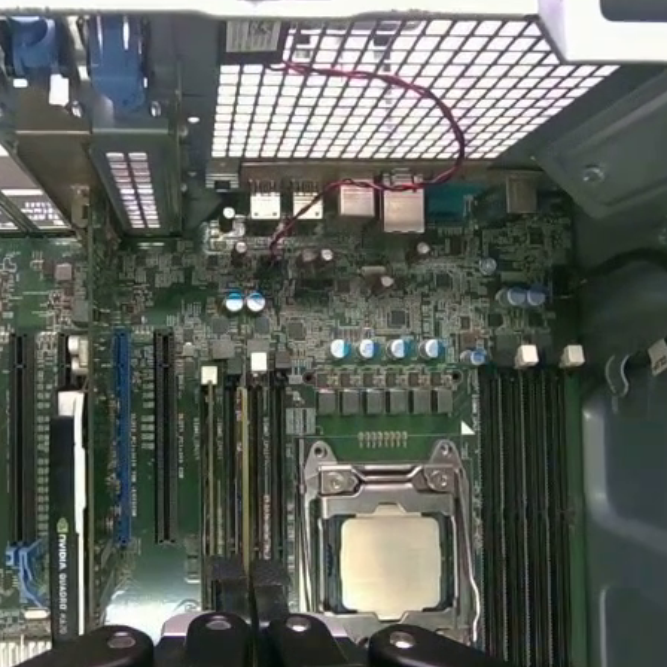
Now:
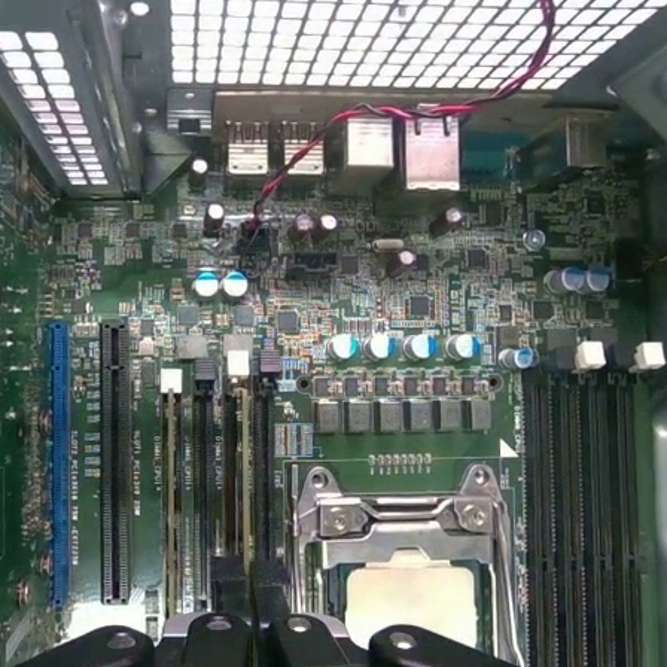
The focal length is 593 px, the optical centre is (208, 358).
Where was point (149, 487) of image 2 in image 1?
[190, 457]
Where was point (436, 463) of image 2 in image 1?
[411, 439]
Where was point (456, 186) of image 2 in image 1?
[421, 230]
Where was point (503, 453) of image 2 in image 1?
[464, 431]
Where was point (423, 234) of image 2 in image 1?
[401, 262]
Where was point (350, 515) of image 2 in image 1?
[344, 478]
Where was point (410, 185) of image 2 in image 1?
[387, 229]
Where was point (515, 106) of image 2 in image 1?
[466, 169]
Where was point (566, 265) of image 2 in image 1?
[512, 285]
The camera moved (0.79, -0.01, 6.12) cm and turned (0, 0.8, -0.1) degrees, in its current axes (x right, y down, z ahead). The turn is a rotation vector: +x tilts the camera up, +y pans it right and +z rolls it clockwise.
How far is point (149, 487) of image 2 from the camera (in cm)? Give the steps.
In image 1: (190, 457)
Lens distortion: small
Without the rotation = (190, 457) rotated by (0, -0.8, 0.1) degrees = (182, 457)
Shift in x = 182 − 149 = 33 px
Pixels from centre = 182 − 208 = -26 px
Depth = (focal length × move right − pixels from centre × move ahead) ÷ shift = (593 × 0.79 − (-26) × 6.12) ÷ 33 = (468.47 − (-159.12)) ÷ 33 = 627.59 ÷ 33 = 19.0 cm
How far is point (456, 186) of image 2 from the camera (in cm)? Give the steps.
In image 1: (421, 230)
Lens distortion: small
Without the rotation = (421, 230) rotated by (0, -0.8, 0.1) degrees = (412, 231)
Shift in y = 231 − 186 = 45 px
Pixels from centre = 231 − 358 = -127 px
Depth = (focal length × move down − pixels from centre × move ahead) ÷ shift = (593 × (-0.01) − (-127) × 6.12) ÷ 45 = (-5.93 − (-777.24)) ÷ 45 = 771.31 ÷ 45 = 17.1 cm
